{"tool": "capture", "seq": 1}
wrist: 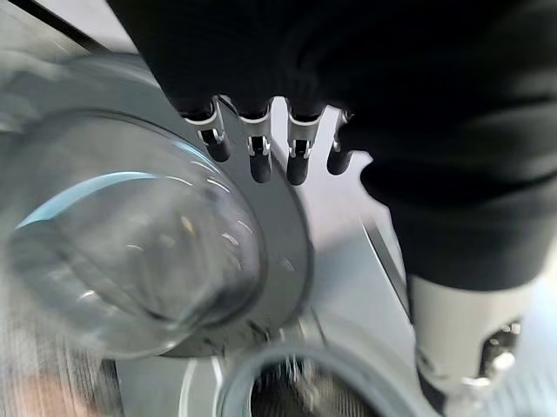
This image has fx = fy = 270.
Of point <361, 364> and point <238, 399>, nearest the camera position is point <361, 364>.
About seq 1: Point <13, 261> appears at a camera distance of 28.3cm.
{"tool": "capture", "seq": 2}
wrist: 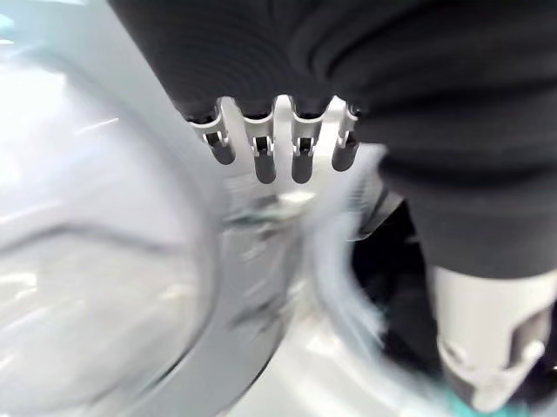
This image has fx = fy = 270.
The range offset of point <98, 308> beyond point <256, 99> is 10.4cm.
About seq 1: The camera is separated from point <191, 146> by 25.1cm.
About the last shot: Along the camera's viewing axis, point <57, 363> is 16.3cm out.
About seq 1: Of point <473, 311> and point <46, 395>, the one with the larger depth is point <46, 395>.
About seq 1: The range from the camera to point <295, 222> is 27.2cm.
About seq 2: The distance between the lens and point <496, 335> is 11.3cm.
